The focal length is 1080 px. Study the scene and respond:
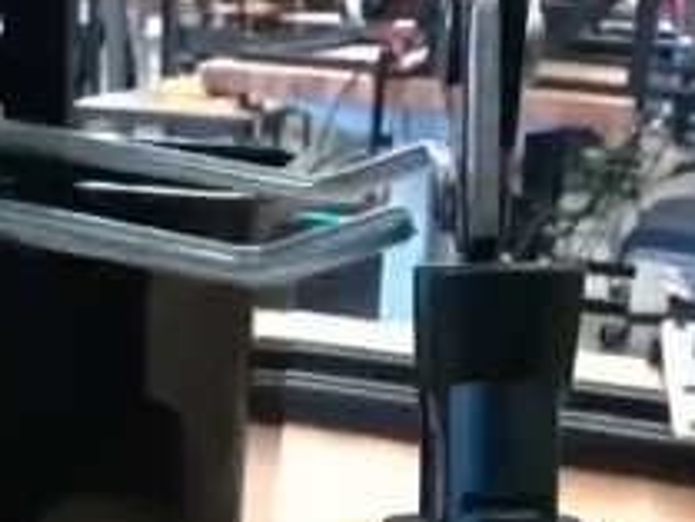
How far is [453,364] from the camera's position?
0.088 m

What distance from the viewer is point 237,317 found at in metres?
0.236

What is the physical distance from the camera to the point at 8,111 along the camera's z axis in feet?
1.034

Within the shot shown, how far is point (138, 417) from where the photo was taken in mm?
241

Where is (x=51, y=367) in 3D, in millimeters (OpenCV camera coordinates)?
(-65, 24, 240)

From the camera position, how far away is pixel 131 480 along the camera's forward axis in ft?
0.802

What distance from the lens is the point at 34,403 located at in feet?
0.795

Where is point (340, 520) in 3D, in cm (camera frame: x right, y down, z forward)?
(-0.2, 10.6, 43.1)

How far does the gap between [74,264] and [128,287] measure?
12 millimetres

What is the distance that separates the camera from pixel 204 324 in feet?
0.769

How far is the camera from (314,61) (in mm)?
2099

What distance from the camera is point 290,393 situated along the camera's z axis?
52.9cm

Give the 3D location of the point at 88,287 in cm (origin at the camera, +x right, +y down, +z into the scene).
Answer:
(-5.5, 0.6, 23.4)
